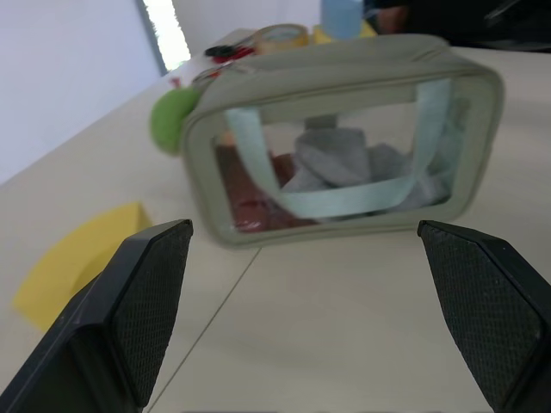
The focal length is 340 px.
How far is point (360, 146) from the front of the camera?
0.335 m

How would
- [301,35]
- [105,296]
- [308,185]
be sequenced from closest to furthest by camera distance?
[105,296], [308,185], [301,35]

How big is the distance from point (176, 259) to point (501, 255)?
0.247 ft

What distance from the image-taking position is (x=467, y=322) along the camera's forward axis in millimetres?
78

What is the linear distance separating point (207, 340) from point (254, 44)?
581mm

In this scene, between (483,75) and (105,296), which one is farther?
(483,75)

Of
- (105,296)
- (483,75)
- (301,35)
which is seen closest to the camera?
(105,296)

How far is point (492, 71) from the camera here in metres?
0.243

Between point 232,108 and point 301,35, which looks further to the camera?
point 301,35

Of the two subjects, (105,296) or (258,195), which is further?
(258,195)

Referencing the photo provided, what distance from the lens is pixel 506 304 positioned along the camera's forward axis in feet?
0.213

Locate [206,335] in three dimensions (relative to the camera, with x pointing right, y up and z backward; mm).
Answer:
(-58, -106, -282)

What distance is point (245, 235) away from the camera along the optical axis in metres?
0.330

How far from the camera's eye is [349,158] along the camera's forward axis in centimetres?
32.8

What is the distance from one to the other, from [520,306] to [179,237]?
0.257 ft

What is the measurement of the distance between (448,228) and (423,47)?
0.780 feet

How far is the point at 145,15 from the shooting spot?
85.4 cm

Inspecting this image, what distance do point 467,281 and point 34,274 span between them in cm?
32.3

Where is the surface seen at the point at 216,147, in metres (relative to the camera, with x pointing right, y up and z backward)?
(-0.047, 0.048, -0.271)

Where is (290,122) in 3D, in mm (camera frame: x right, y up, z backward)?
(11, 67, -264)

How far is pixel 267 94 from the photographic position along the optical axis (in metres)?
0.250

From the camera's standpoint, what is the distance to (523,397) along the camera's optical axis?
6.2cm

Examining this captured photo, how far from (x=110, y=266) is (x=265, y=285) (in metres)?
0.252
